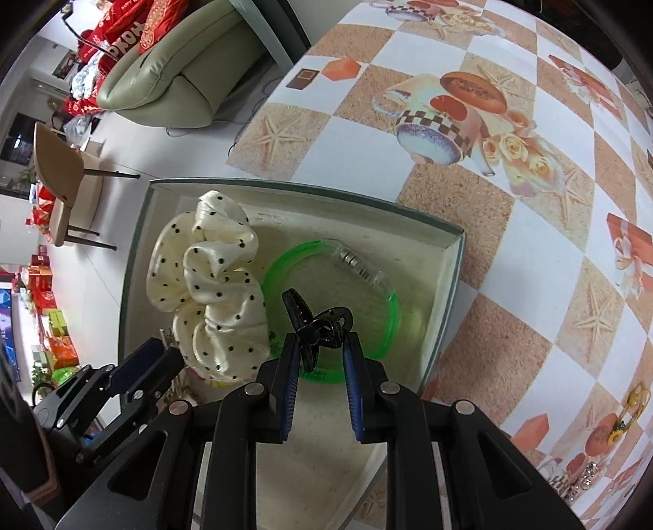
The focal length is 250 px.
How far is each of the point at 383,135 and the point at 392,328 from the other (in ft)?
0.40

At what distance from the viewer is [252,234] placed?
0.11 metres

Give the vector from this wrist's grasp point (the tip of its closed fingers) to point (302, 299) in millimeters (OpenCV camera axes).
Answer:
(-11, -25, 3)

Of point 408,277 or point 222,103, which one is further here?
point 222,103

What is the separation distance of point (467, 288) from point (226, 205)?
13.6 cm

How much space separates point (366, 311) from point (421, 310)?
0.100 ft

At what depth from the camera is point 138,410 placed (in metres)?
0.10

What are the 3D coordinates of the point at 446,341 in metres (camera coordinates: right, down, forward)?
(0.071, 0.035, 0.126)

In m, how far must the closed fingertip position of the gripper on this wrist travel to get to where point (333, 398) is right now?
0.04

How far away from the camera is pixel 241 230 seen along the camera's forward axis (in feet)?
0.36

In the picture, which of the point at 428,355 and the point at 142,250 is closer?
the point at 428,355

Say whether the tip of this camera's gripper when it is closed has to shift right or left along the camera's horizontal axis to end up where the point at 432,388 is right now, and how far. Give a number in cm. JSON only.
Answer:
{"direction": "right", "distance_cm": 6.5}

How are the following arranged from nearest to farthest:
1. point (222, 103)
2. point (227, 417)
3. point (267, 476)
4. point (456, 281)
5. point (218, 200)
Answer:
point (227, 417) < point (456, 281) < point (218, 200) < point (267, 476) < point (222, 103)

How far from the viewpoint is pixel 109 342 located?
1146 mm

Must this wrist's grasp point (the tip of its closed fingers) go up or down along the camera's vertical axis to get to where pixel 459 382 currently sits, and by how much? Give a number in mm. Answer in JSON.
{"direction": "down", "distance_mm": 24}

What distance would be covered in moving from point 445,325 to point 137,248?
213mm

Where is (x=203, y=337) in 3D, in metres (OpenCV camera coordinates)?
(-0.064, 0.033, 0.125)

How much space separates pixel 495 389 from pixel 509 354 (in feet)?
0.07

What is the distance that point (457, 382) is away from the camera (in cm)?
12.2

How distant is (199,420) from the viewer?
66 millimetres

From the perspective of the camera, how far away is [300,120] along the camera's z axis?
0.16 m

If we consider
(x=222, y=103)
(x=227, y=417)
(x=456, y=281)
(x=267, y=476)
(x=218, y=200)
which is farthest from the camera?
(x=222, y=103)

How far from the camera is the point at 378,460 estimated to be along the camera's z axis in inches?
4.31

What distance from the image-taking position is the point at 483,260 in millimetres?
121

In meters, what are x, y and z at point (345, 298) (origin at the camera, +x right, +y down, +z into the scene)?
(0.014, 0.011, 0.139)

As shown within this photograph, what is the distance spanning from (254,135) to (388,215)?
0.428 ft

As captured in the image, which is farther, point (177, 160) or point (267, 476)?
point (177, 160)
